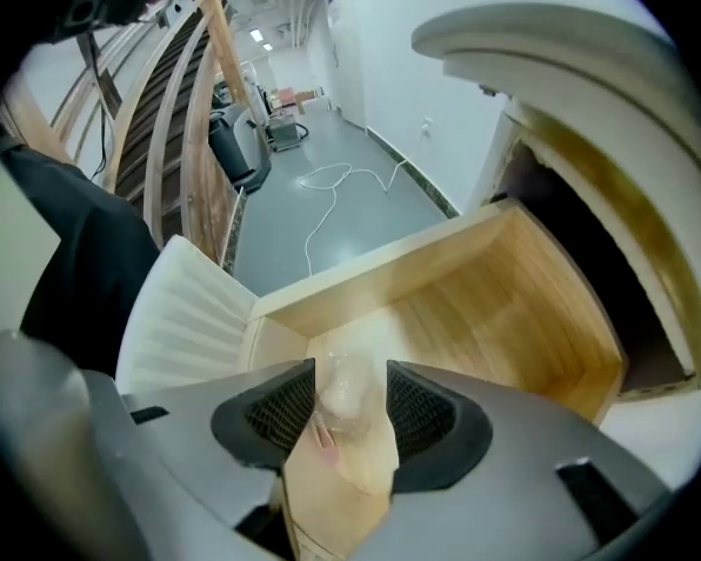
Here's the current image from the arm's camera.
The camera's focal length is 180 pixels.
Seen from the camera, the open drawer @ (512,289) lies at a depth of 7.3 inches.
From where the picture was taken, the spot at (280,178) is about 56.8 inches away.
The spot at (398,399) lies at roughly 3.7 inches from the camera.
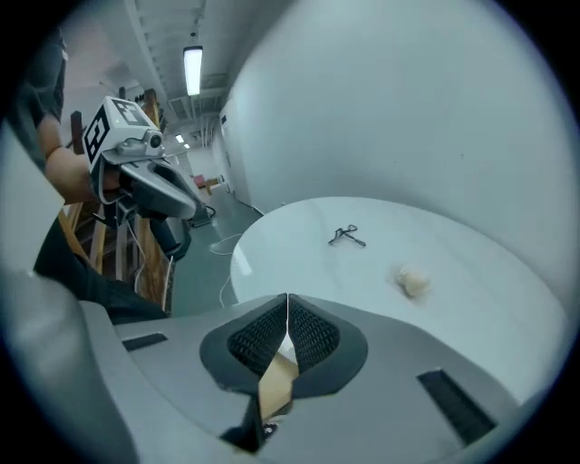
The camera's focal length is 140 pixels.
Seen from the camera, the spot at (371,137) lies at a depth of 19.0 inches.
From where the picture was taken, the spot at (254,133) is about 55.5 inches away.
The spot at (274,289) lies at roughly 8.6 inches from the camera.
